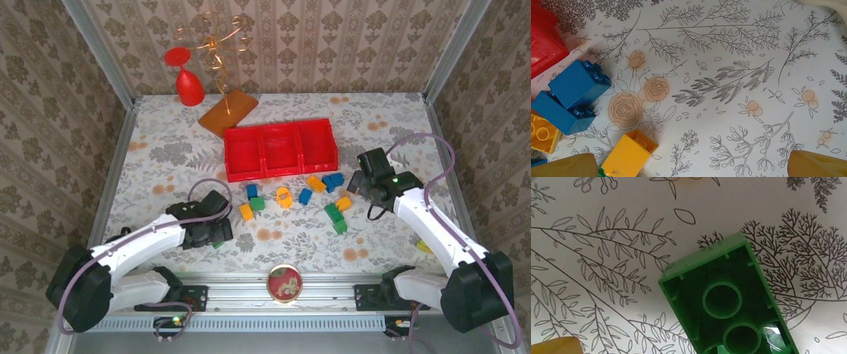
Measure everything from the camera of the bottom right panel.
Distance between end-effector fingertips and the green brick located at (737, 350)? Tell me briefly.
About 1.2 centimeters from the green brick located at (737, 350).

